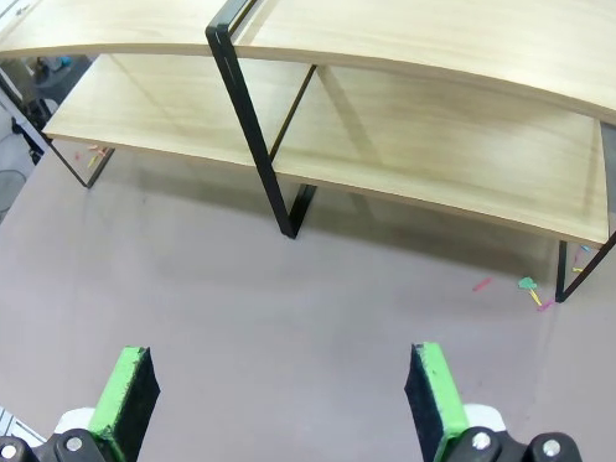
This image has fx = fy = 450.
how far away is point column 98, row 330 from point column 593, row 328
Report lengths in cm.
71.9 centimetres.
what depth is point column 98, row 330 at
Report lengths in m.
0.619 metres.
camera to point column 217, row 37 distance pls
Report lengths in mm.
345 millimetres.
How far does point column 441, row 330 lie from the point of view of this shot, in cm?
55.4 centimetres.
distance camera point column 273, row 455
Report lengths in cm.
50.7 centimetres.
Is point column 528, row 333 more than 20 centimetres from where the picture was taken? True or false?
True.
